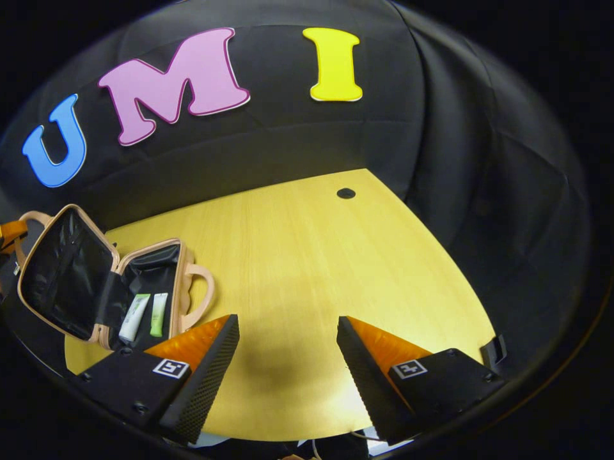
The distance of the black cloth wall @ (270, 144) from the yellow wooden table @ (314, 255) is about 36 cm.
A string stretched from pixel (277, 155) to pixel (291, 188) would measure 13 cm.
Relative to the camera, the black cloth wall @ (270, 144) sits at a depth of 51 cm.
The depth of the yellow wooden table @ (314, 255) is 44 cm.
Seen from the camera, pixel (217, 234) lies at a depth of 51 cm.
